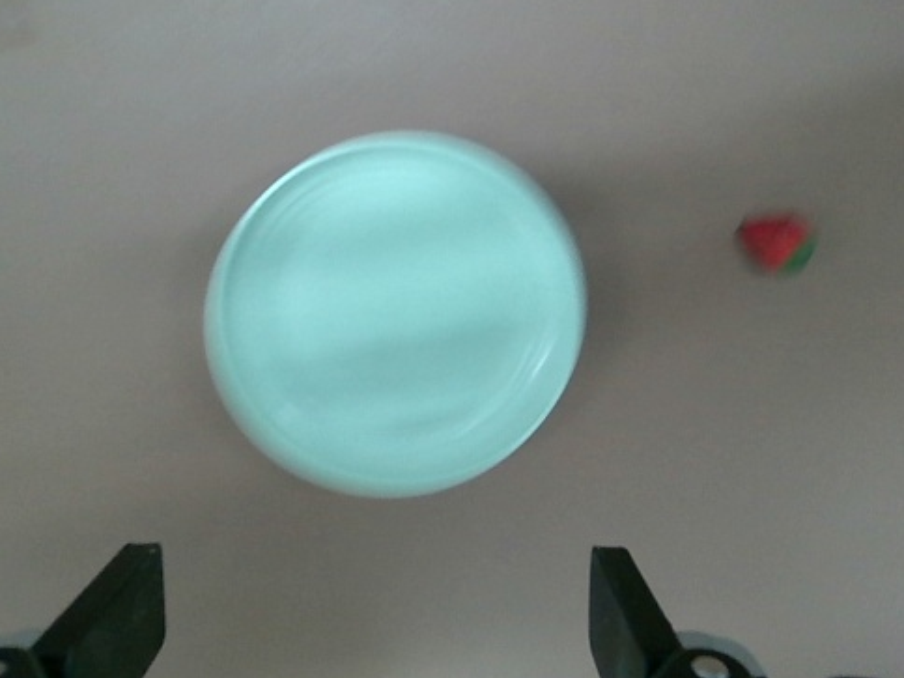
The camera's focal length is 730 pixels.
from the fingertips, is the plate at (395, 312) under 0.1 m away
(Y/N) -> N.
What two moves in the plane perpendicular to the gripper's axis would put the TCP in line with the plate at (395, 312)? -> Left by 0.006 m, up by 0.027 m.
